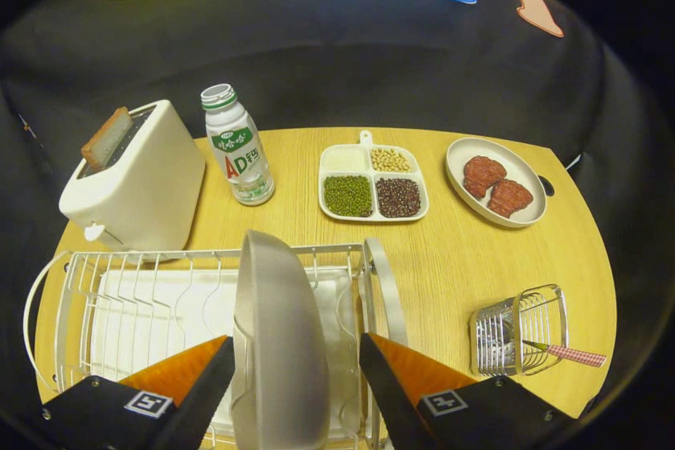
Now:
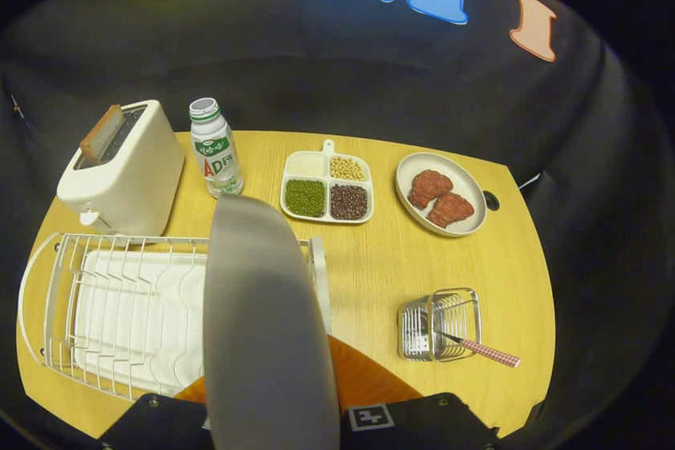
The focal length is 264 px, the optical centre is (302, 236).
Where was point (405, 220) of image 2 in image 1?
[464, 213]
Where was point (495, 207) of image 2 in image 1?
[550, 192]
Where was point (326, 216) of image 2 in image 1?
[375, 215]
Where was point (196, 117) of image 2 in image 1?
[210, 106]
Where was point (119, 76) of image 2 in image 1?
[126, 85]
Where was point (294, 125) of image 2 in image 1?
[322, 121]
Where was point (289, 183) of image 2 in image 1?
[327, 180]
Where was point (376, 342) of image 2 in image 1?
[446, 359]
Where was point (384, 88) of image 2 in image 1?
[412, 72]
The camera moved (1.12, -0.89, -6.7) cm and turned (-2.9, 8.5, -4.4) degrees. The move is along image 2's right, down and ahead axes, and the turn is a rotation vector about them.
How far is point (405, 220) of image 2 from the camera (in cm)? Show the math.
Same point in image 1: (464, 213)
Lens distortion: too large to triangulate
Depth by eye: about 44.1 cm
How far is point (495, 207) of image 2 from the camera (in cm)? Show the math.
Same point in image 1: (550, 192)
Lens distortion: too large to triangulate
Depth by eye: about 47.4 cm
